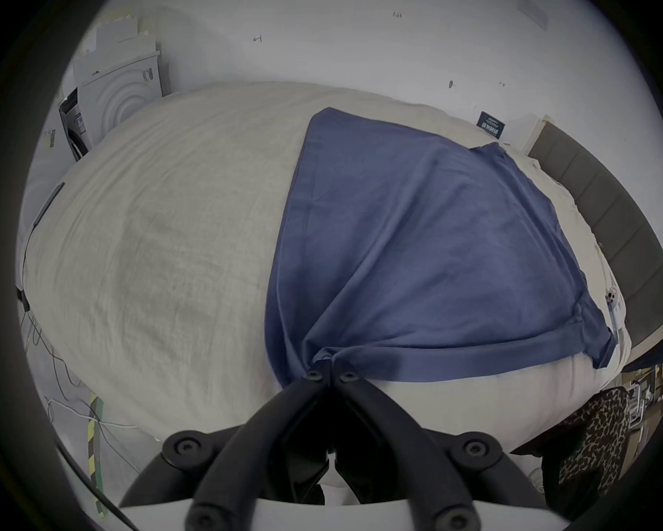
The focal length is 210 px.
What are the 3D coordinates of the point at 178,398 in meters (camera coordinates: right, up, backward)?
(-0.101, -0.087, -0.094)

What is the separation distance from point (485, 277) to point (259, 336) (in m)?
0.226

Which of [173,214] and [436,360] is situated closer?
[436,360]

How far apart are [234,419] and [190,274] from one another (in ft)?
0.376

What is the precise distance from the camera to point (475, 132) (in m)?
0.627

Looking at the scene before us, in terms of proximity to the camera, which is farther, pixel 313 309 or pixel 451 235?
pixel 451 235

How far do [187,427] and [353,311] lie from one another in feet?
0.468

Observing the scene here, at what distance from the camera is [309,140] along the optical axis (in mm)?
282

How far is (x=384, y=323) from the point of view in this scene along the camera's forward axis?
14.6 cm

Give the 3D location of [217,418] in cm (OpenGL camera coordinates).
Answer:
(-7.1, -9.4, -9.3)

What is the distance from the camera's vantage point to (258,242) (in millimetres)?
170

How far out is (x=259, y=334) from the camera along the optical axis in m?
0.129

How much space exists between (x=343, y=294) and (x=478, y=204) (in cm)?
27.0

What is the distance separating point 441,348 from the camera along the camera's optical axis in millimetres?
141

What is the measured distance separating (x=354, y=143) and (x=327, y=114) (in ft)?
0.490

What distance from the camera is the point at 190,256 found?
0.154m

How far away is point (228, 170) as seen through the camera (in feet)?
0.736

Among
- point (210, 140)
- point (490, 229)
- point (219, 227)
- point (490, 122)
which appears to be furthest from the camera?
point (490, 122)

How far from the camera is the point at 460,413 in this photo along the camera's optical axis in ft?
0.364

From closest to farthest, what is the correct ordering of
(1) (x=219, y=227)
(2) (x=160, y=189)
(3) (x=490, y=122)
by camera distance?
(1) (x=219, y=227) → (2) (x=160, y=189) → (3) (x=490, y=122)

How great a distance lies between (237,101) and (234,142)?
12.95 inches

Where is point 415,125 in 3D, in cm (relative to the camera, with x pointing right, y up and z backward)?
(21.9, 36.8, -43.7)

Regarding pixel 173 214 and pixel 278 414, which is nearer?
pixel 278 414
